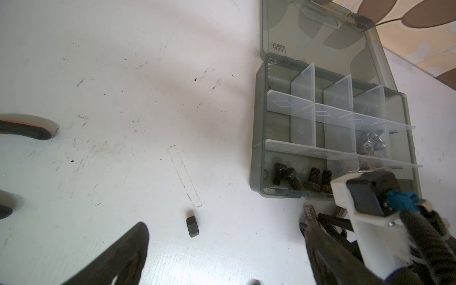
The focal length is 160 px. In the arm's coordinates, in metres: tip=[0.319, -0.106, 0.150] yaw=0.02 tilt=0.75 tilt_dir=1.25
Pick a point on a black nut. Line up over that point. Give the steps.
Black nut: pixel (193, 226)
Going straight down, the gripper lands at: (198, 203)
Offset right in the picture ≈ -0.007 m
Offset up in the picture ≈ -0.023 m
Picture right, in the arm's axes = (cos(yaw), sin(yaw)) = (cos(0.02), sin(0.02)) = (1.000, 0.020)
Picture up, in the arm's axes = (-sin(yaw), cos(yaw)) = (-0.020, 1.000)
Move = offset right × picture right + offset up × picture up = -0.007 × (1.000, 0.020) + (-0.023) × (-0.020, 1.000) = (-0.007, -0.023) m
Goal = tip + move = (0.319, -0.106) + (-0.007, -0.023) = (0.312, -0.129) m
Length of the move = √((-0.007)² + (-0.023)²) = 0.024 m
Already lined up (within 0.02 m)? 0.024 ≥ 0.02, so no
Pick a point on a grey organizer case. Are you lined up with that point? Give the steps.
Grey organizer case: pixel (255, 148)
Going straight down, the gripper lands at: (198, 203)
Offset right in the picture ≈ 0.079 m
Offset up in the picture ≈ 0.073 m
Picture right, in the arm's axes = (cos(yaw), sin(yaw)) = (cos(0.02), sin(0.02)) = (1.000, 0.020)
Picture up, in the arm's axes = (-sin(yaw), cos(yaw)) = (-0.020, 1.000)
Move = offset right × picture right + offset up × picture up = 0.079 × (1.000, 0.020) + 0.073 × (-0.020, 1.000) = (0.078, 0.075) m
Goal = tip + move = (0.319, -0.106) + (0.078, 0.075) = (0.397, -0.031) m
Length of the move = √(0.078² + 0.075²) = 0.108 m
Lined up (within 0.02 m)? 0.108 ≥ 0.02, so no
